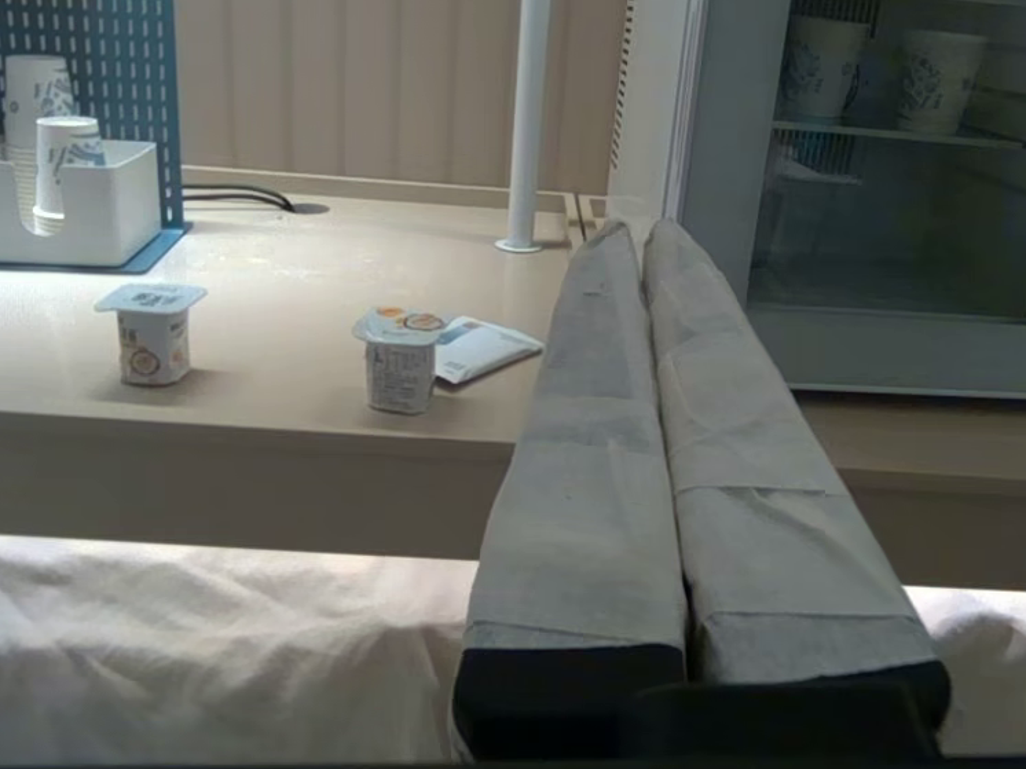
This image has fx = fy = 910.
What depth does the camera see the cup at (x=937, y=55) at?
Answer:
78.8 cm
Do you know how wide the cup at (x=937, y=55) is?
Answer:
6.2 cm
